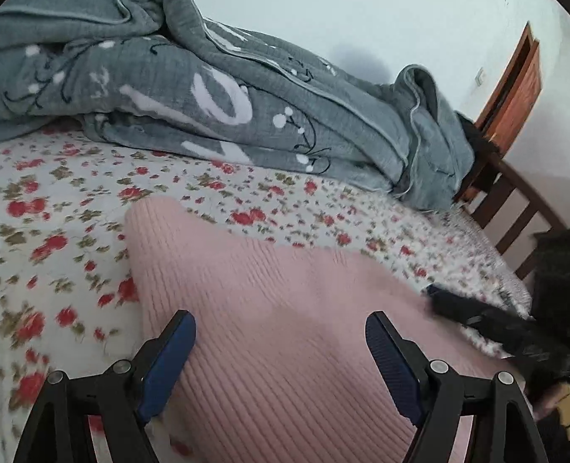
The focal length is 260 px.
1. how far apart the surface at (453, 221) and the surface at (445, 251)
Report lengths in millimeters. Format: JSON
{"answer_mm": 317}
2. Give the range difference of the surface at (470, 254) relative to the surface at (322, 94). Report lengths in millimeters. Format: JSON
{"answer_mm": 205}
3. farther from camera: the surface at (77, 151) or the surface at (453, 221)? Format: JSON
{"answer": "surface at (453, 221)"}
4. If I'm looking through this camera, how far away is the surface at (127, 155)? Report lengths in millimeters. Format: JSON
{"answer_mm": 251}
